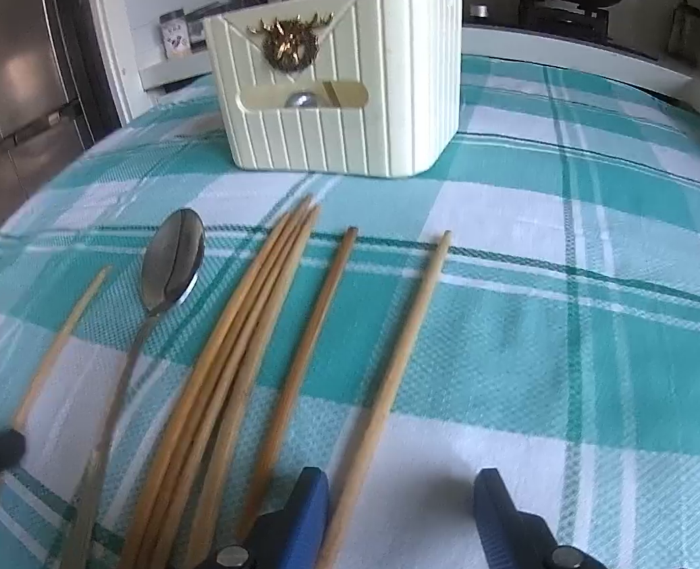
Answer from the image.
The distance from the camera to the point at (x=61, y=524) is 11 cm.
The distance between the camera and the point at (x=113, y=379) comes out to 17 cm.
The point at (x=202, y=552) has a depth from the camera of 10 cm.
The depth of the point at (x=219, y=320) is 18 cm.
